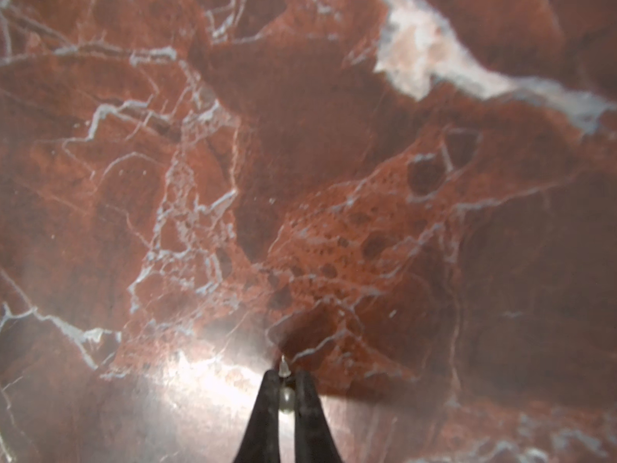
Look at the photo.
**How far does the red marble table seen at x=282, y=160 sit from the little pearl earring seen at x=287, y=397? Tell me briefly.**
Best guess: 7.9 centimeters.

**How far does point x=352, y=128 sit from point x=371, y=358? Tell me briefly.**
Best guess: 7.4 centimeters.

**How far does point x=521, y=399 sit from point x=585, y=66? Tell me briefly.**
Best guess: 9.4 centimeters.

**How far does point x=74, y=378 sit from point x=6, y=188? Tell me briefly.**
Best guess: 8.4 centimeters.

